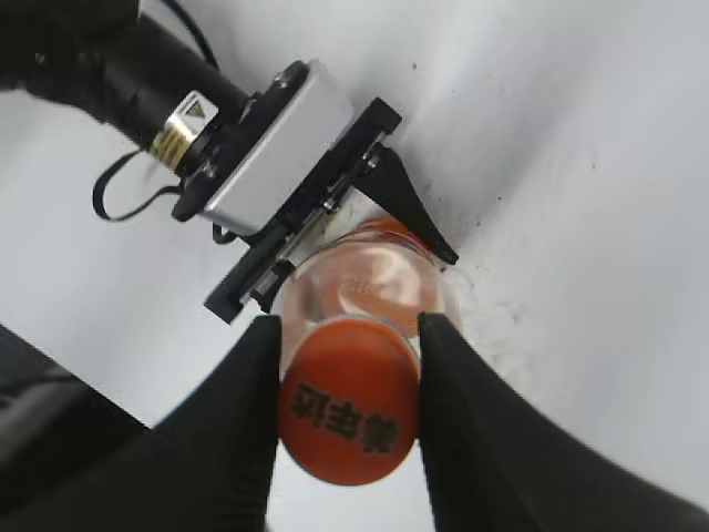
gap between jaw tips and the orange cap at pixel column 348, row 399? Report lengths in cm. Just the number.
2.0

